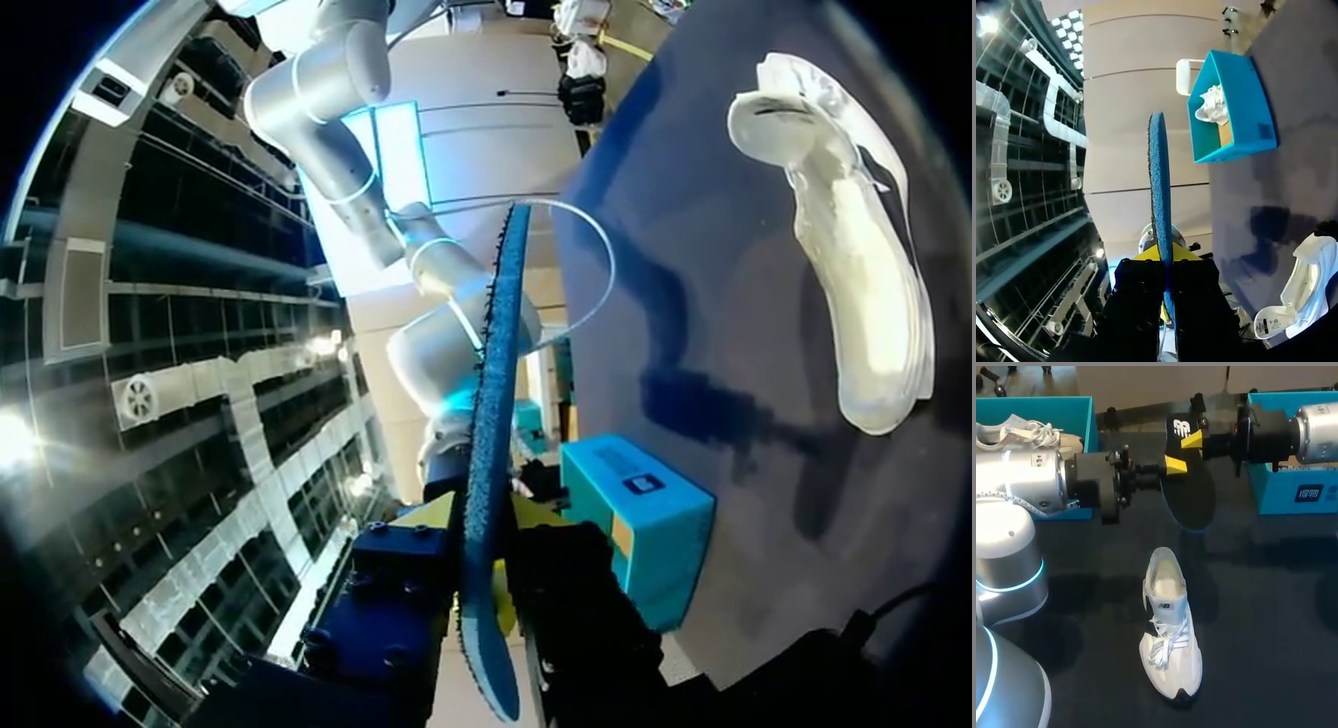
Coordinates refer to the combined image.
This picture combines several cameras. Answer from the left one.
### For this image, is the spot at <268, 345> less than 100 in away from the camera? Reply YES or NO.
NO

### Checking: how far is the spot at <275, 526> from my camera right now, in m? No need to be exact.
Looks like 3.47 m.

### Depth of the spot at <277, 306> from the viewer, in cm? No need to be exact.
About 449 cm from the camera.

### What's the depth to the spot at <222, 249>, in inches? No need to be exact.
It's roughly 118 in from the lens.

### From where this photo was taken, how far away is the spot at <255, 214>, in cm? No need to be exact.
367 cm from the camera.

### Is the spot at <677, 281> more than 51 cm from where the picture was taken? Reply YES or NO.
NO

